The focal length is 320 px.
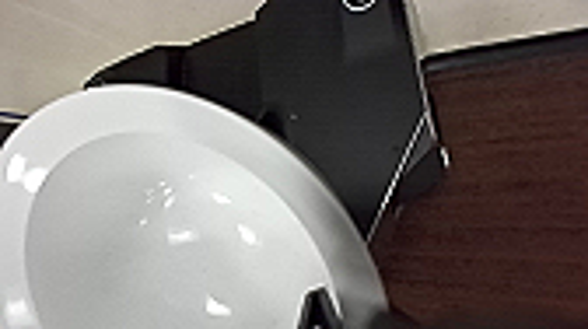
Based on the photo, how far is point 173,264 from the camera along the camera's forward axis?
167mm

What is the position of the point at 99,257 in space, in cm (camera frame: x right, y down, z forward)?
(-10.0, 4.8, 16.3)

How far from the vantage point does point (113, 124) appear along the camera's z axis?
0.135 m

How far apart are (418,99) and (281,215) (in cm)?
30.6

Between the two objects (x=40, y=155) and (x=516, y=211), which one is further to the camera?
(x=516, y=211)

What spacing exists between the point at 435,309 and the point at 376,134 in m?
0.422

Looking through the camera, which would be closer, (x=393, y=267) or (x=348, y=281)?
(x=348, y=281)

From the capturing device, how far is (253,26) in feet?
1.671

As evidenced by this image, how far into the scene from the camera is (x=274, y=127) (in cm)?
45.5

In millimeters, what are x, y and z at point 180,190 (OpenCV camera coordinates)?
(-56, 13, 157)

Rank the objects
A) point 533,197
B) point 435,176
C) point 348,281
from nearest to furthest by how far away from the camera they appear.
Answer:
point 348,281, point 435,176, point 533,197

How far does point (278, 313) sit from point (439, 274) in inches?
22.23

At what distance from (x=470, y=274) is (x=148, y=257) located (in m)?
0.611

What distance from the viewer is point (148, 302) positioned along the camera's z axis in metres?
0.165

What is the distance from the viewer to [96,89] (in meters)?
0.132

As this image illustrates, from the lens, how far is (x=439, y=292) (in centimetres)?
60.9

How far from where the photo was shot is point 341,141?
40.7 cm

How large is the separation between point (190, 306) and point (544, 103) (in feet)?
2.266

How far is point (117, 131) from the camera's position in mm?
136

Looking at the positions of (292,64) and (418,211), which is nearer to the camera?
(292,64)

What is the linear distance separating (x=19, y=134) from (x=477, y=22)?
2.084ft

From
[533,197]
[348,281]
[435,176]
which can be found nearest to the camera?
[348,281]

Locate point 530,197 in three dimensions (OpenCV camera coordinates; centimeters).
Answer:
(43.0, 6.1, 57.3)
